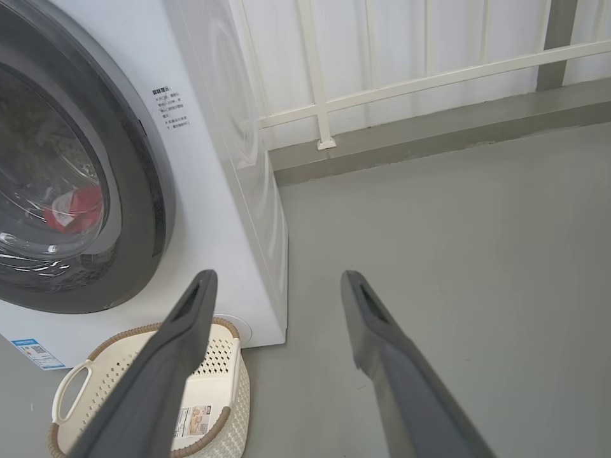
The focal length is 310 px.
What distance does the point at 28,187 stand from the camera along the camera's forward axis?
48.8 centimetres

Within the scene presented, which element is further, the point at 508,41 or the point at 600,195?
the point at 508,41

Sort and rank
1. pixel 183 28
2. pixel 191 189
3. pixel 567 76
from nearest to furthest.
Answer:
pixel 183 28 < pixel 191 189 < pixel 567 76

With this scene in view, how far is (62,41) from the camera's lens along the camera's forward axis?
0.28m

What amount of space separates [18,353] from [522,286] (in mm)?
1210

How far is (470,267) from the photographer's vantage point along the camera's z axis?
0.71 m

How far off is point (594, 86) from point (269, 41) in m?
1.16

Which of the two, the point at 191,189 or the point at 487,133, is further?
the point at 487,133

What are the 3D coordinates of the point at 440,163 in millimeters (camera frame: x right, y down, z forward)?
(449, -219, 1101)

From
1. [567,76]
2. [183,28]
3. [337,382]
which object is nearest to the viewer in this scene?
[183,28]

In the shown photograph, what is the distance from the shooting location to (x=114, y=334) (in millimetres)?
571

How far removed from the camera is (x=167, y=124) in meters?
0.36

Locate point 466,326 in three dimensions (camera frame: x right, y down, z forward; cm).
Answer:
(28.7, 17.7, 59.5)

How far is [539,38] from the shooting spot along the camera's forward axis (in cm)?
112.7

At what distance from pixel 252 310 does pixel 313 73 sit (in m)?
0.89

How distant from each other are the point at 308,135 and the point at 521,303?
916 mm

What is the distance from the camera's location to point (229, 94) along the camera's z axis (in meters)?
0.50

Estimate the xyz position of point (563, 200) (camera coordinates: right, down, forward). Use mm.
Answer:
(632, -70, 825)

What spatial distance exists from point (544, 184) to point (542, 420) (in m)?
0.66

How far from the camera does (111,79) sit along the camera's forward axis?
308 mm

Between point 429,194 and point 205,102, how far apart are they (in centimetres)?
76.7

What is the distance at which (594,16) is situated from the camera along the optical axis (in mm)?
1044

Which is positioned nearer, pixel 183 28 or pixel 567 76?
pixel 183 28
